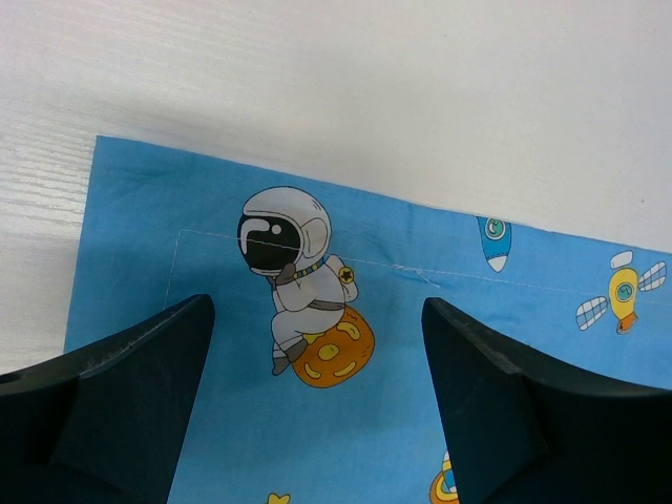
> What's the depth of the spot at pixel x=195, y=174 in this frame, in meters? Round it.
0.14 m
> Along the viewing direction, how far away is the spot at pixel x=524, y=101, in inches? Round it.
7 in
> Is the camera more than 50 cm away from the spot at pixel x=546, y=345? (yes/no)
no
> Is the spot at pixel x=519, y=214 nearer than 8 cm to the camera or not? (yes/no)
no
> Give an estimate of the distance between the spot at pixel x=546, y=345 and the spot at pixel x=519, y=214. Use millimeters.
71 mm
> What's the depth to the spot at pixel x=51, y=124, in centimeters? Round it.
13 cm
